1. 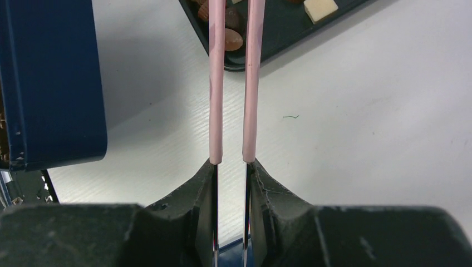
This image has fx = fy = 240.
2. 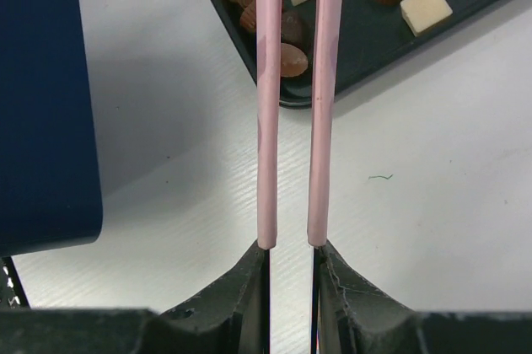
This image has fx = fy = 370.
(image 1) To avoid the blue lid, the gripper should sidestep right.
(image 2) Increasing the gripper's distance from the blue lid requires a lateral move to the right.
